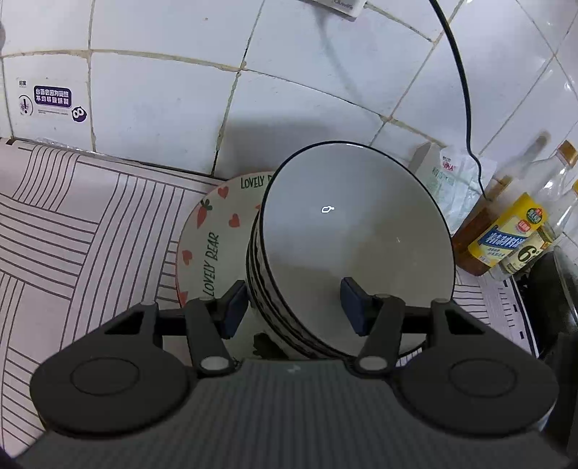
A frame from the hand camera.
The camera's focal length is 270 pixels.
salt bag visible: 1
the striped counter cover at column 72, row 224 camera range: 8in
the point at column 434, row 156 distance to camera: 11in
